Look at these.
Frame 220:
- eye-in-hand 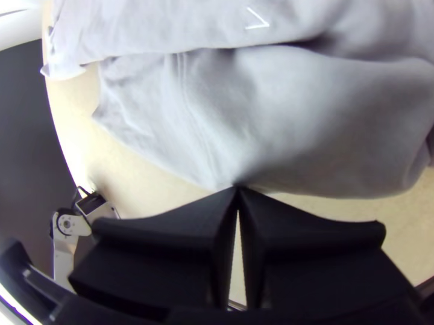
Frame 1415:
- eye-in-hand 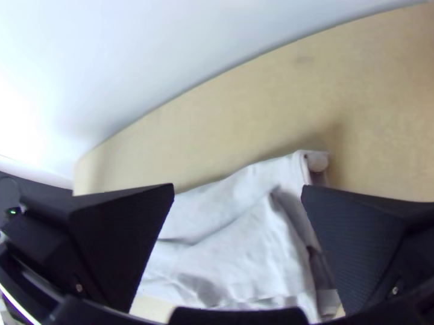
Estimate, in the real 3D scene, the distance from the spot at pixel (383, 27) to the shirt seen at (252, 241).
Just about 34.4cm.

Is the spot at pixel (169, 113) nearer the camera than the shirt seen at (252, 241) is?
No.

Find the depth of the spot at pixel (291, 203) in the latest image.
20.6cm.

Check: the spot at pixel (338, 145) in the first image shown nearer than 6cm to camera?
No.

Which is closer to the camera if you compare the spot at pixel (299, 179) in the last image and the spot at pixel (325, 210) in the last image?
That would be the spot at pixel (325, 210) in the last image.

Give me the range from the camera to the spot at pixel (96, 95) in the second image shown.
I'd say 39.0cm.

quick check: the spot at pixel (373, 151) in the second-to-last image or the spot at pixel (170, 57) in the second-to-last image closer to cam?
The closer one is the spot at pixel (373, 151) in the second-to-last image.

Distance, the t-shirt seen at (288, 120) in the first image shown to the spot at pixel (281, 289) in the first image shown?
About 6.9cm.

